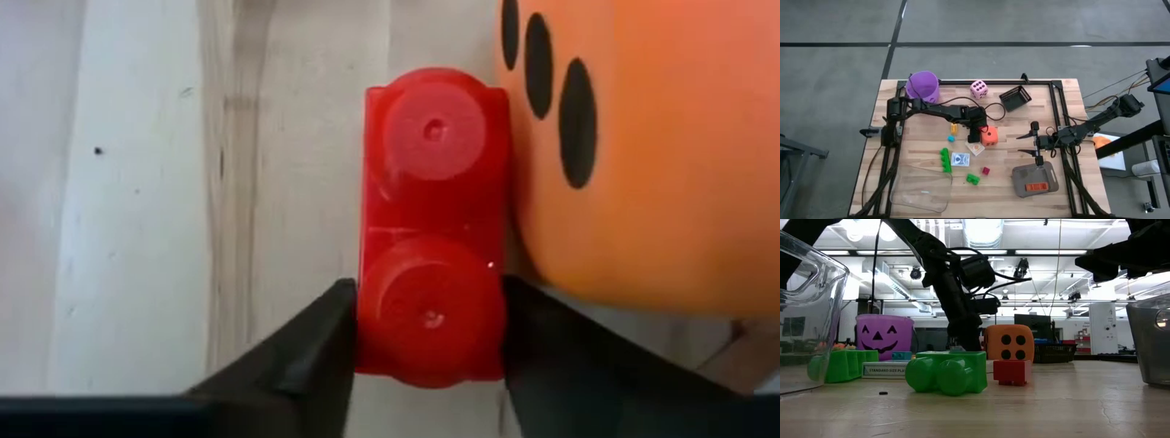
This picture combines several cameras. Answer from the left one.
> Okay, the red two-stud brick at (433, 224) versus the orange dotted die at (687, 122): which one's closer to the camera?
The orange dotted die
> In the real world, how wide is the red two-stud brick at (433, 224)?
About 2.8 cm
